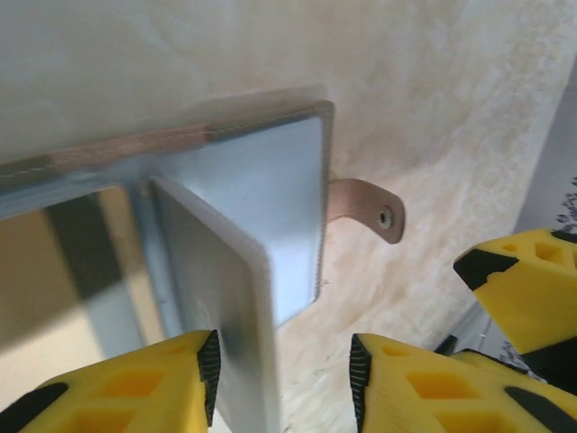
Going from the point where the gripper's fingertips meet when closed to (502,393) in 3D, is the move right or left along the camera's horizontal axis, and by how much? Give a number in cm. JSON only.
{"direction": "right", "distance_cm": 3.7}

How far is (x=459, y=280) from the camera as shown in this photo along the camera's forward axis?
40.4 cm

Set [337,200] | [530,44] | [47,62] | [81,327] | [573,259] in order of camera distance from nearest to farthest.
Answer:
[47,62] → [81,327] → [573,259] → [337,200] → [530,44]

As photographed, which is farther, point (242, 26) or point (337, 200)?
point (337, 200)

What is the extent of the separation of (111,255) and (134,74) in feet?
0.163

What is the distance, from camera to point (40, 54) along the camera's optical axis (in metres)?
0.079

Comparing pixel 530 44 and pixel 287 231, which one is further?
pixel 530 44

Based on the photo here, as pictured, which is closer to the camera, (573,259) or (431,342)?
(573,259)

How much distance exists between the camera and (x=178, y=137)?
10.8 cm

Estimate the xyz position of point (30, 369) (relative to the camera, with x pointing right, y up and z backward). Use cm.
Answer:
(-6.9, -4.1, -9.5)

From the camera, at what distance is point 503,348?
0.648m

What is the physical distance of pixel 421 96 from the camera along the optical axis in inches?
7.90

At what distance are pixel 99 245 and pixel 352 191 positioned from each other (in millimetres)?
118

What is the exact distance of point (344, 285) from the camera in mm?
216

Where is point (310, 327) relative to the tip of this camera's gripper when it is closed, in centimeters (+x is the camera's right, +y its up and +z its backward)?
(1.5, -2.8, -11.2)

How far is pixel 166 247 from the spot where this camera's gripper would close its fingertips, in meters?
0.047

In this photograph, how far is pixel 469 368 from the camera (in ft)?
0.229

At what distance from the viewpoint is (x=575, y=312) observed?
132 millimetres

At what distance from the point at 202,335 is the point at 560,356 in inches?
6.02

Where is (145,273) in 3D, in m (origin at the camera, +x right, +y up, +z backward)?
(-0.042, -0.017, -0.108)

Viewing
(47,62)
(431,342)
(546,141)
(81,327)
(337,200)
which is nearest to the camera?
(47,62)

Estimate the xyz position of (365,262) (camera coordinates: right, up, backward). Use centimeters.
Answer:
(5.3, -2.7, -22.5)

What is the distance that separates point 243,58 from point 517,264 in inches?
4.83

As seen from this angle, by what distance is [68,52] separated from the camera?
8.2cm

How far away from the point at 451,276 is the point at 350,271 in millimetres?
211

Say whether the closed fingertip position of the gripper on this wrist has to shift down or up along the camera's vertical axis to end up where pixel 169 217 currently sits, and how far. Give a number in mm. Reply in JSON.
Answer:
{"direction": "up", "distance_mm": 35}

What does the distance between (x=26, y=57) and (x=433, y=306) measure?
37.8cm
